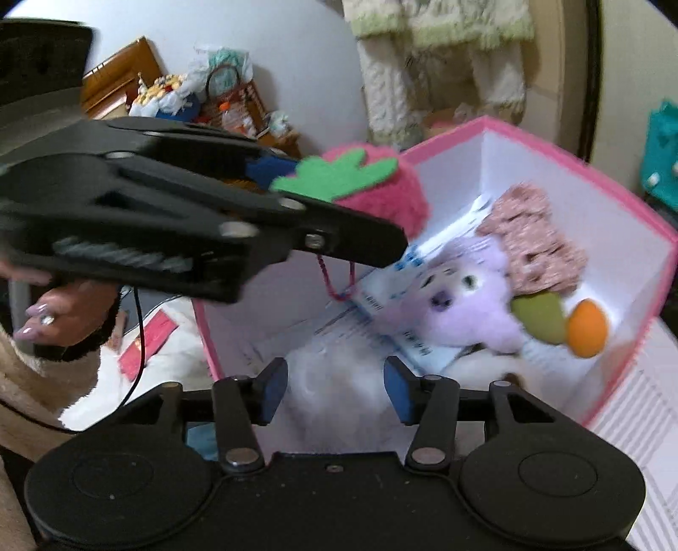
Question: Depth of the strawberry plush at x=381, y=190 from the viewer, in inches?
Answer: 4.1 inches

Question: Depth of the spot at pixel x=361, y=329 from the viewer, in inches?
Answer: 10.4 inches

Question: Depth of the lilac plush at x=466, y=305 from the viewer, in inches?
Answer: 7.2 inches

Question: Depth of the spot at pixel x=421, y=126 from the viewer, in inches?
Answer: 36.5 inches

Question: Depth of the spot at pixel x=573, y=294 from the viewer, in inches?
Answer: 8.9 inches

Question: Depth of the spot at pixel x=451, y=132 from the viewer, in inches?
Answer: 9.0 inches

